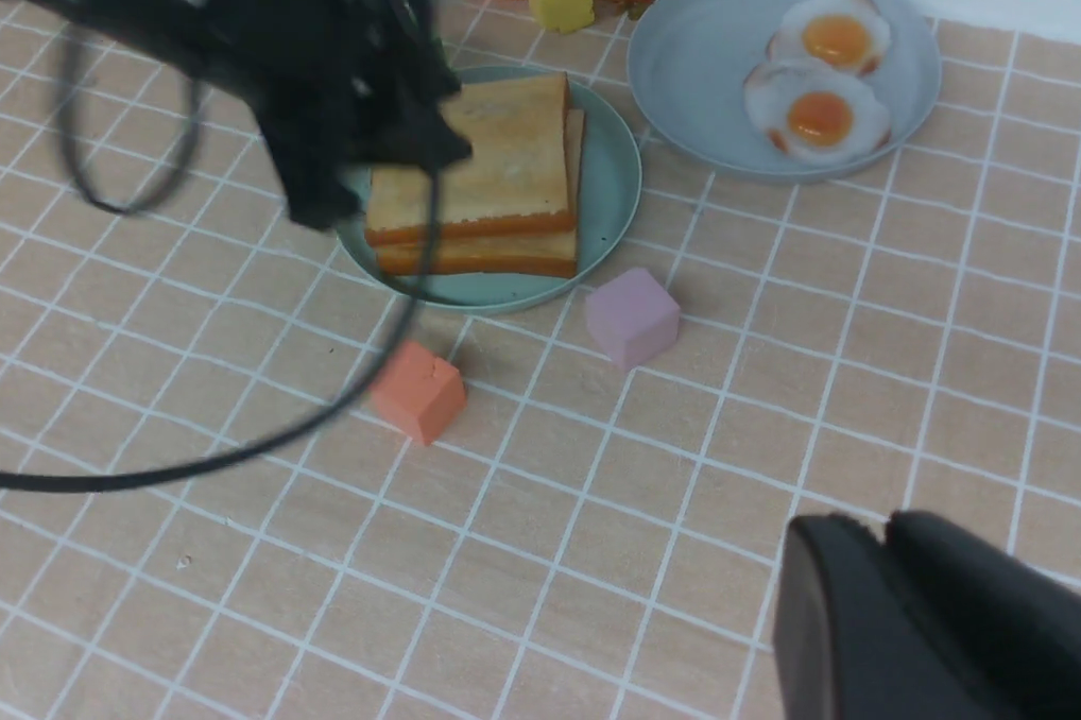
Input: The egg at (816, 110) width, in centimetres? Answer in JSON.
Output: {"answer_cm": 9.1}
